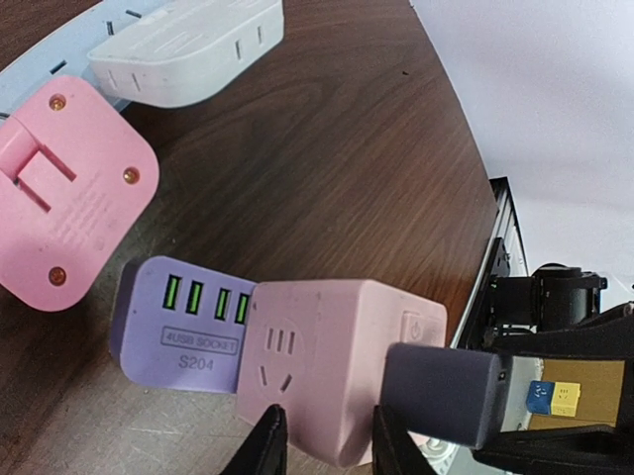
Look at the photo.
Rotate the picture 90 degrees clockwise: which edge, bottom or top, is the white plug at pixel (174, 58) now closer to?
[A] bottom [B] top
Answer: B
Suppose someone pokes the white plug at pixel (174, 58) so it slides left in the picture; does it go away from the centre or toward the centre of the frame?
[A] toward the centre [B] away from the centre
Answer: B
If the camera were level and pointing due south, would the pink plug at pixel (80, 172) be toward the east or west?
[A] west [B] east
Answer: B
If this photo were flipped horizontally, would the light blue power strip at pixel (109, 14) appear on the right or left side of the gripper?
[A] right [B] left
Answer: A
